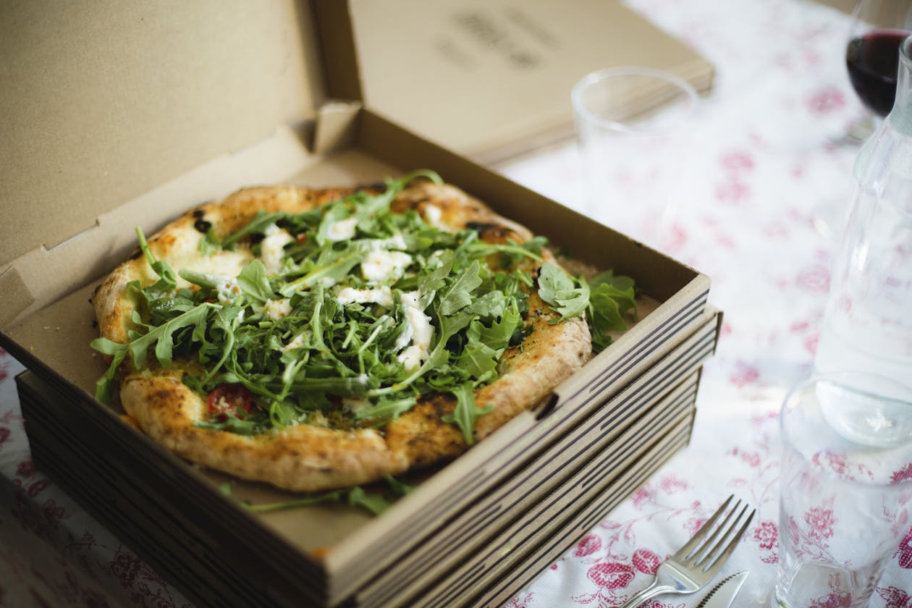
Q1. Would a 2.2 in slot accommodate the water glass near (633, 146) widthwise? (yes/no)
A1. No.

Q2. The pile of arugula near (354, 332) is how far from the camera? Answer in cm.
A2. I'd estimate 72.9 cm.

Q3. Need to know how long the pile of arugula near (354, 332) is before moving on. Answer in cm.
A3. My estimate is 31.1 cm.

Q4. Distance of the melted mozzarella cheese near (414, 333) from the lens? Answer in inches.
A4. The melted mozzarella cheese near (414, 333) sits about 29.0 in away.

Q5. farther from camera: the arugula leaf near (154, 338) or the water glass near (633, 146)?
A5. The water glass is farther.

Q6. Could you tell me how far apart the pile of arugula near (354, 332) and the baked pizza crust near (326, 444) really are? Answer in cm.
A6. Somewhere around 8.1 cm.

